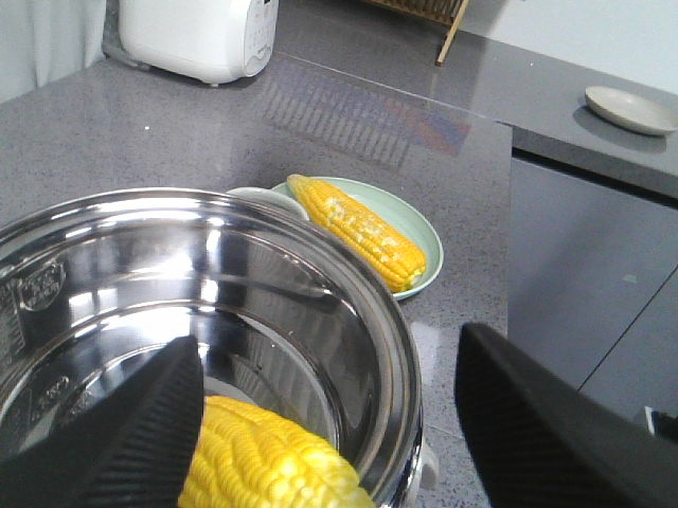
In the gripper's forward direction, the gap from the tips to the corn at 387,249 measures 35.0 cm.
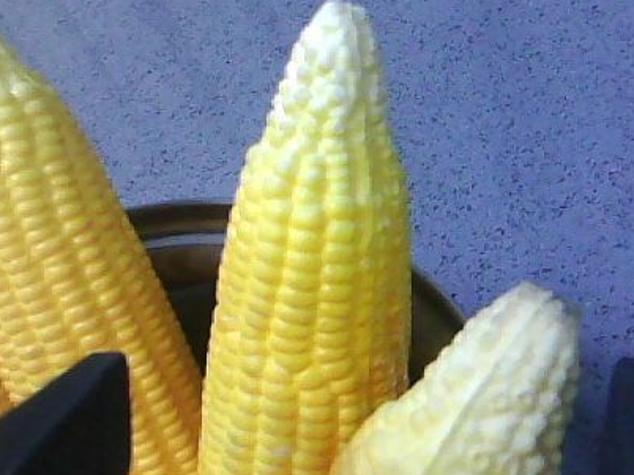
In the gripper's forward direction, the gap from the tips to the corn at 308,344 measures 3.6 cm.
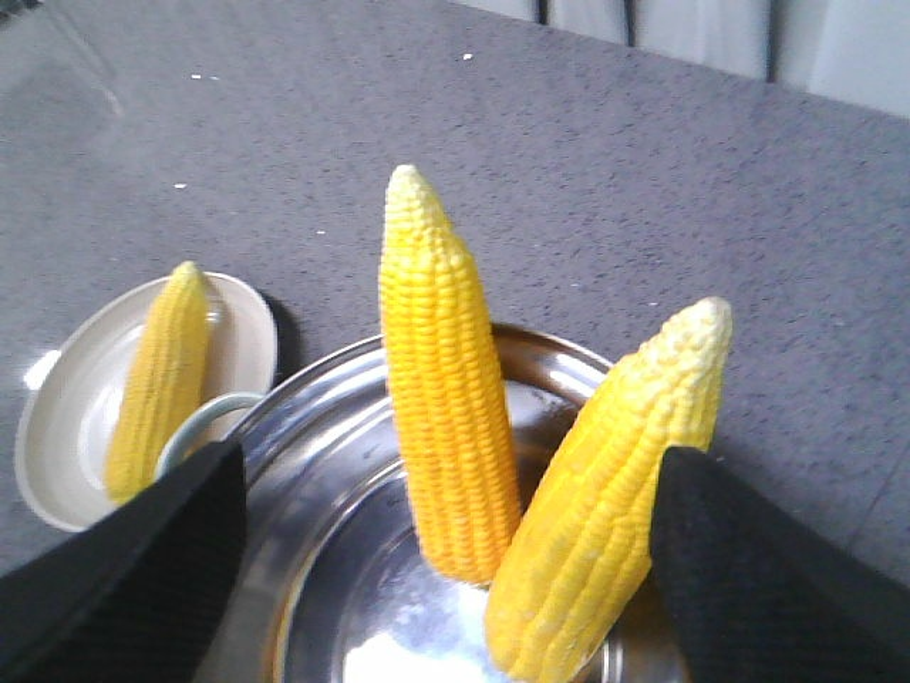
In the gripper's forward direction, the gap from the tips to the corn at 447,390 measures 13.2 cm.
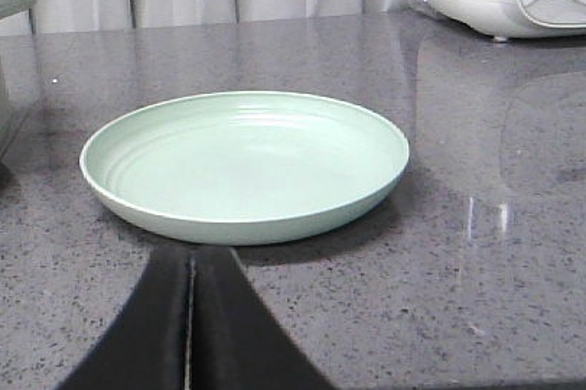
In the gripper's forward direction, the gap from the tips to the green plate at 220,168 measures 30.9 cm.
